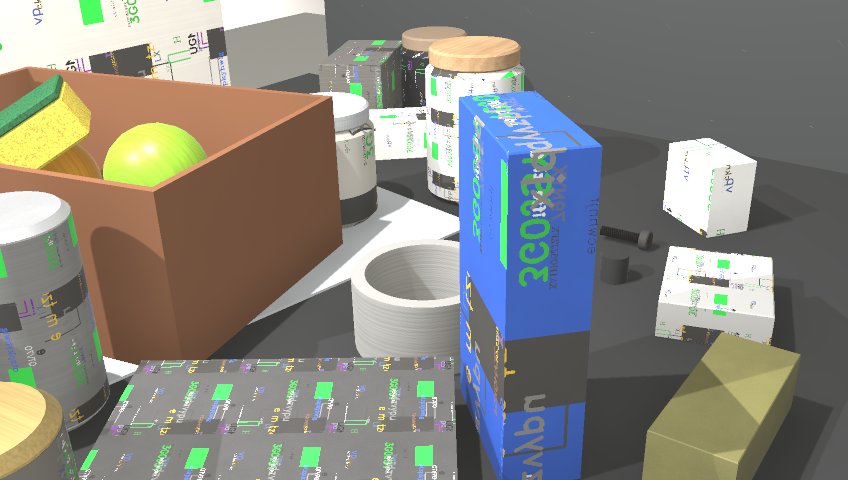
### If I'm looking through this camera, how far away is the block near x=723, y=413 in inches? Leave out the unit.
16

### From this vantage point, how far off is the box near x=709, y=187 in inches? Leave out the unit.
26

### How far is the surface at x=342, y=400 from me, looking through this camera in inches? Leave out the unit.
17

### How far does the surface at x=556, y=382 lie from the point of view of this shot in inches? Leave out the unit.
16

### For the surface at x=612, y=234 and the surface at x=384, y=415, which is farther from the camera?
surface at x=612, y=234

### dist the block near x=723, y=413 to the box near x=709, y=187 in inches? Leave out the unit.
11

